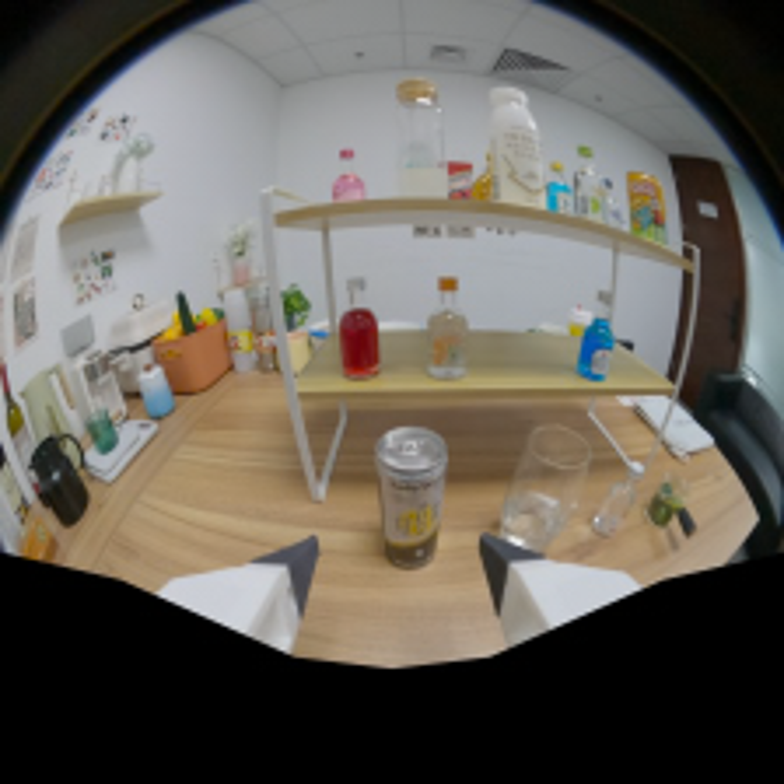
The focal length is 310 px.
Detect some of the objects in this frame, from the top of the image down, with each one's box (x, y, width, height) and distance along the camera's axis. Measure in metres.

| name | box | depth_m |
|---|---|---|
| pink bottle | [332, 150, 32, 53] | 0.300 |
| blue bottle | [546, 161, 28, 53] | 0.280 |
| two-tier wooden shelf | [262, 189, 438, 311] | 0.336 |
| red liquid bottle | [340, 276, 42, 102] | 0.280 |
| small clear glass bottle | [427, 276, 42, 102] | 0.273 |
| blue bottle | [578, 294, 38, 88] | 0.270 |
| orange basket | [150, 318, 81, 74] | 0.610 |
| blue bottle | [140, 364, 35, 56] | 0.532 |
| clear drinking glass | [500, 424, 92, 129] | 0.228 |
| silver beverage can | [374, 427, 74, 143] | 0.213 |
| small clear glass bottle | [592, 472, 45, 64] | 0.250 |

